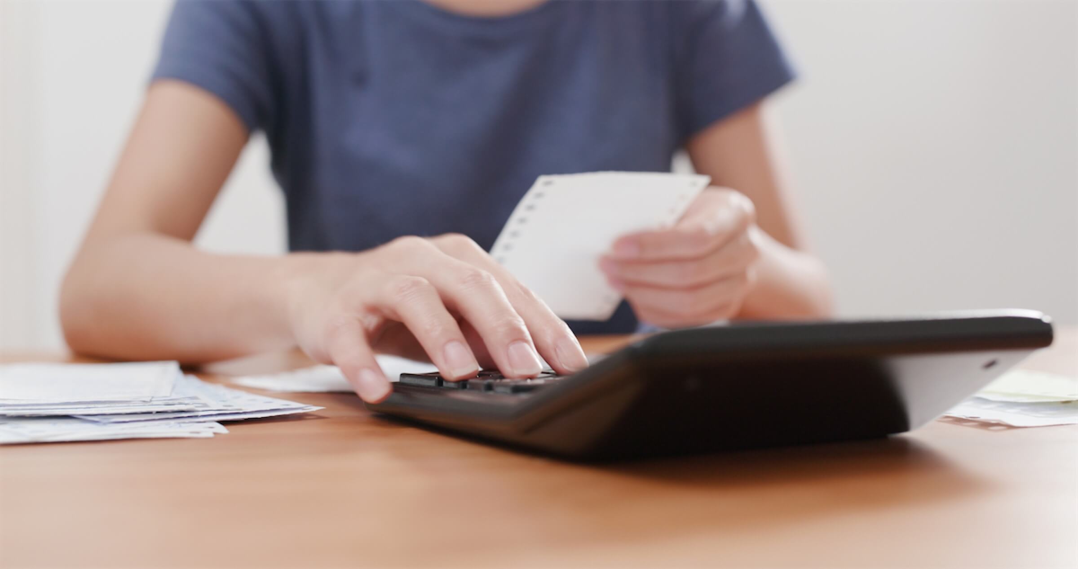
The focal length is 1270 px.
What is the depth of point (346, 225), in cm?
71.0
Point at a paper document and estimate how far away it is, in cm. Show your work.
Location: (585, 233)
Opposite edges: (516, 276), (709, 177)
Apparent span = sqrt((709 - 516)^2 + (276 - 177)^2) = 217 px
Actual span: about 8.4 cm
Depth = focal length * actual span / apparent span = 1270 * 8.4 / 217 = 49.2 cm
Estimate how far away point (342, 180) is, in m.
0.707
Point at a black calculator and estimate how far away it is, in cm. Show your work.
Location: (734, 386)
Opposite edges: (373, 407), (1047, 343)
Apparent span = sqrt((1047 - 373)^2 + (407 - 343)^2) = 677 px
Actual span: about 16.1 cm
Depth = focal length * actual span / apparent span = 1270 * 16.1 / 677 = 30.2 cm
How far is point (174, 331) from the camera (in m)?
0.521
